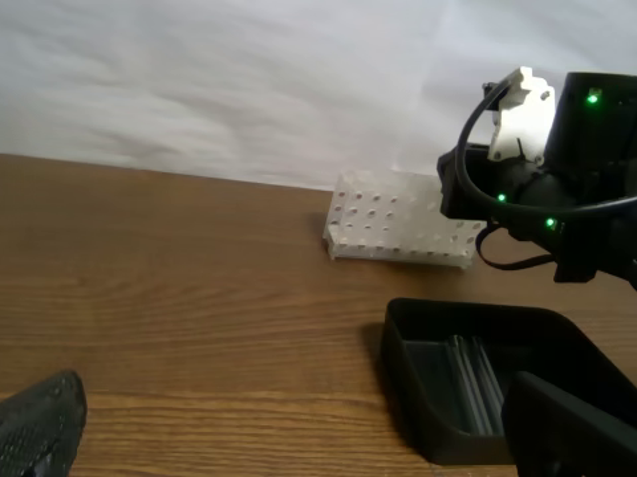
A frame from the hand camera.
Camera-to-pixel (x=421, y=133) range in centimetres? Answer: 64.6 cm
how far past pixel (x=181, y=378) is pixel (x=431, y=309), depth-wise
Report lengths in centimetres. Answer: 7.2 cm
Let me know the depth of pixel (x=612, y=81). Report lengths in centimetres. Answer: 29.0 cm
